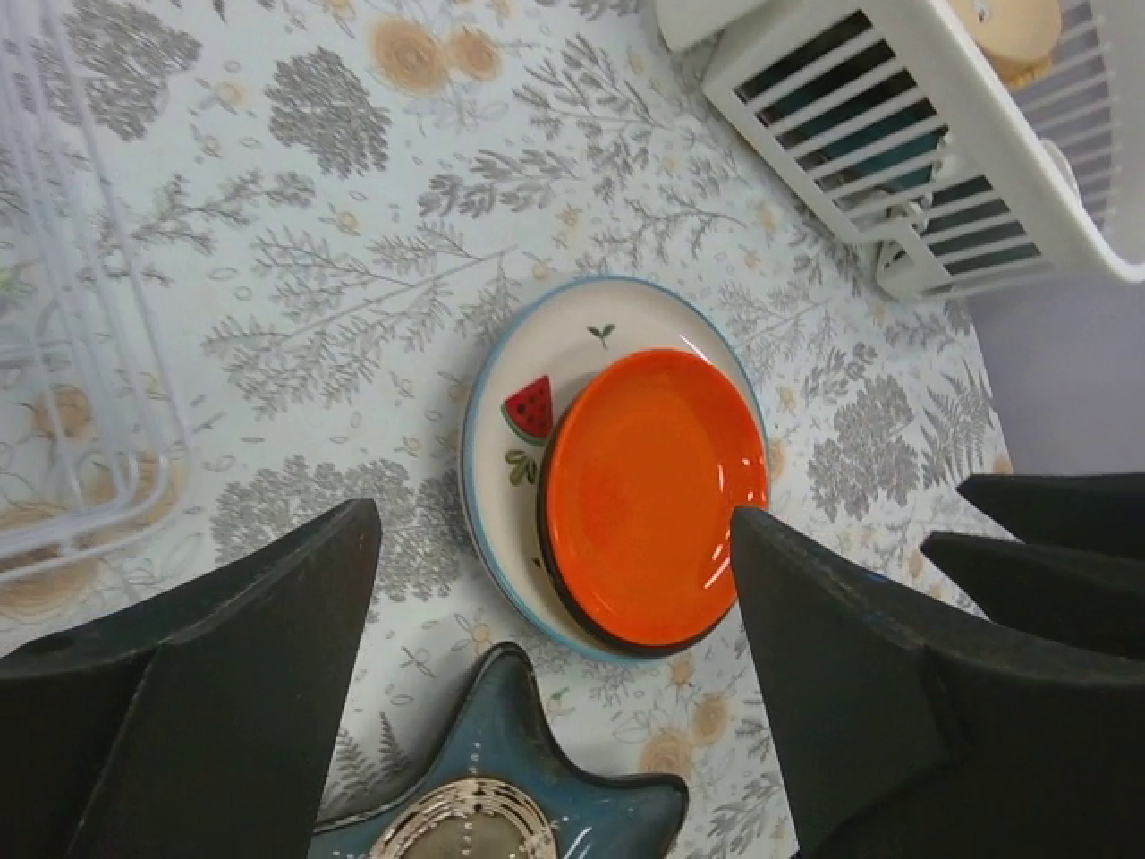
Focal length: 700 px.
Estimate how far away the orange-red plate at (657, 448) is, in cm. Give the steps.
Real size ≈ 15.0 cm
Opposite edges: (606, 638), (695, 356)
Size in pixels = √((695 − 606)² + (638 − 356)²) = 296 px
Distance = focal length × real size / size in pixels = 700 × 15.0 / 296 = 35.5 cm
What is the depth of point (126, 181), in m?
0.28
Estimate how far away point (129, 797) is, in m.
0.07
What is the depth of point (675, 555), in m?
0.38
